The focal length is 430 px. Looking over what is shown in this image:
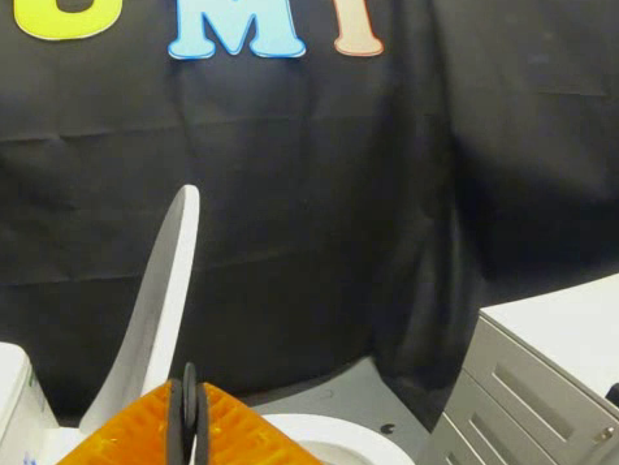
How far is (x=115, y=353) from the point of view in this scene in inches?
38.99

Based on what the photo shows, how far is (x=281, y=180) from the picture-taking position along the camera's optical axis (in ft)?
3.635

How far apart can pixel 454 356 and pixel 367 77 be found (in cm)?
105.9

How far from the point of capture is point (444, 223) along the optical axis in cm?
137.0

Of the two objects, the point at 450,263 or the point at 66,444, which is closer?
the point at 66,444

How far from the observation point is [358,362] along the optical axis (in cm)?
146.7

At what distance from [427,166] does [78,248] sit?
1.060 metres

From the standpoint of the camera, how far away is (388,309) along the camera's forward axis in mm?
1447

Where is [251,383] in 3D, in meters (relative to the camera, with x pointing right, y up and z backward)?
(-0.154, -0.533, -1.231)

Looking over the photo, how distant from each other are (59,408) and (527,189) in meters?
1.473

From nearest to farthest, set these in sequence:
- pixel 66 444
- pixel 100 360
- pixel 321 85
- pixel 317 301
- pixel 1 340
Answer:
pixel 66 444, pixel 1 340, pixel 100 360, pixel 321 85, pixel 317 301

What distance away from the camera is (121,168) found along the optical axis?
2.987ft

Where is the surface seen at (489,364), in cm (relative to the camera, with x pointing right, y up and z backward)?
(29.7, -23.4, -60.5)

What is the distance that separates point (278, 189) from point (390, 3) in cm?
81.9

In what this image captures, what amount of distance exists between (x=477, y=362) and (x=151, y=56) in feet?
3.332

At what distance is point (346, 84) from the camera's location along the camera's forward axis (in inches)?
45.62

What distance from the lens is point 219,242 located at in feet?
3.461

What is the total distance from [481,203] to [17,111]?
1.294 m

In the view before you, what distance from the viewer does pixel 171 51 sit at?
36.08 inches

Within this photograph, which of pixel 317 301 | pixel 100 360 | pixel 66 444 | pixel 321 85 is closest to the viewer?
pixel 66 444

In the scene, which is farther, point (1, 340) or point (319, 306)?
point (319, 306)

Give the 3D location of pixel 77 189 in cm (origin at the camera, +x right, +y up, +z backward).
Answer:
(-52.9, 11.1, -87.0)

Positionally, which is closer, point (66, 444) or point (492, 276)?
point (66, 444)
